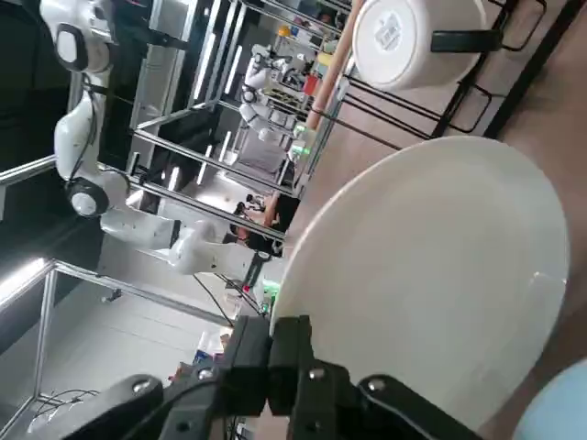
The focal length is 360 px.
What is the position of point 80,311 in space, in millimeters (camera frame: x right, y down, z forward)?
(-3132, 1268, 5100)

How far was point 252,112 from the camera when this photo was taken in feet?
9.366

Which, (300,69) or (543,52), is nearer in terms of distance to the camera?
(543,52)

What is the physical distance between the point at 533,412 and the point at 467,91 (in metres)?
0.374

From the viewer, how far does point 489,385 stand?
20.7cm

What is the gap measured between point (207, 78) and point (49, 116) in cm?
241.5

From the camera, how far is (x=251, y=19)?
5564 mm

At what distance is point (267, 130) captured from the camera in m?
2.862

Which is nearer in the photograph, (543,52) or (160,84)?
(543,52)

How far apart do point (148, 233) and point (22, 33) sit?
3.120 meters

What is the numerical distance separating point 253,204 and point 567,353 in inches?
253.55

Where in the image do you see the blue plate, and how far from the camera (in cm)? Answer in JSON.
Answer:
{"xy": [561, 405], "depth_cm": 18.7}

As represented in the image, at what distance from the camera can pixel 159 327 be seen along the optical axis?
540.2cm

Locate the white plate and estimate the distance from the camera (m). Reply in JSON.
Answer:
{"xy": [430, 275], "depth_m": 0.191}

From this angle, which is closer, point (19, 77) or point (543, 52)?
point (543, 52)

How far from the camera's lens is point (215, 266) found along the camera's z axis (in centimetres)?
110.6

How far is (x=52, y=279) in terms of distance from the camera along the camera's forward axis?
2.124 metres

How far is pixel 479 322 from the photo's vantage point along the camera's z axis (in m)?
0.206

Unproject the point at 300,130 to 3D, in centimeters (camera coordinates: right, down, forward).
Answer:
(4.0, -92.8, 353.1)
